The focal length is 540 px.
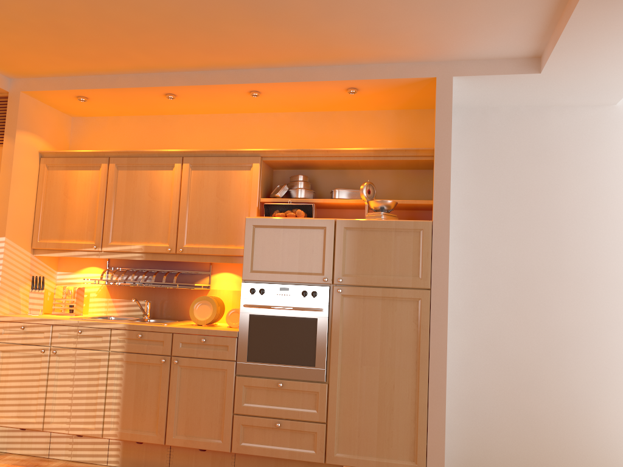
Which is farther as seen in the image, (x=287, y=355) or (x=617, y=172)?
(x=617, y=172)

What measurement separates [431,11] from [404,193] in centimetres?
143

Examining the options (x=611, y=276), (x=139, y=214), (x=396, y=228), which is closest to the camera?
(x=396, y=228)

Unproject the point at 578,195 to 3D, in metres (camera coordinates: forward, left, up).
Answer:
(3.68, -1.82, 0.26)

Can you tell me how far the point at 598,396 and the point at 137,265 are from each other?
3.45m

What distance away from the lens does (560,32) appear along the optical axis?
2776 mm

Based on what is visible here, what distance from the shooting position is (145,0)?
2800 millimetres

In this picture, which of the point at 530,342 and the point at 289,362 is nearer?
the point at 289,362

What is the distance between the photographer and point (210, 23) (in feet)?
9.89

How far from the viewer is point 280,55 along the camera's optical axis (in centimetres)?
338

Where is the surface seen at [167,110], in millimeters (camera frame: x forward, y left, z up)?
(4271, 1139, 975)

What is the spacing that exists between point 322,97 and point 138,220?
5.30ft

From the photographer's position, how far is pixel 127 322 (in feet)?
12.1

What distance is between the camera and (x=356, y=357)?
3.29m

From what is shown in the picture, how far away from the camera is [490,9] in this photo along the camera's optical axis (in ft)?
8.96

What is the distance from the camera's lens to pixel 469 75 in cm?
332

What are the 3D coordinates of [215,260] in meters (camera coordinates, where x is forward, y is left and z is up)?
(3.85, 0.69, -0.19)

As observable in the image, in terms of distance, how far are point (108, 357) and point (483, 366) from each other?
2545 mm

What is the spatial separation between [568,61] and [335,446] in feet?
8.60

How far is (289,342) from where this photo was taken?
11.1 feet

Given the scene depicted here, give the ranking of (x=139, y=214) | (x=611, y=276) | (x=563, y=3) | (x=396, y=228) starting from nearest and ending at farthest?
(x=563, y=3), (x=396, y=228), (x=611, y=276), (x=139, y=214)

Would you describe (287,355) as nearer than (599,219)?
Yes

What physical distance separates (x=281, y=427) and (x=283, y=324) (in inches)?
24.8
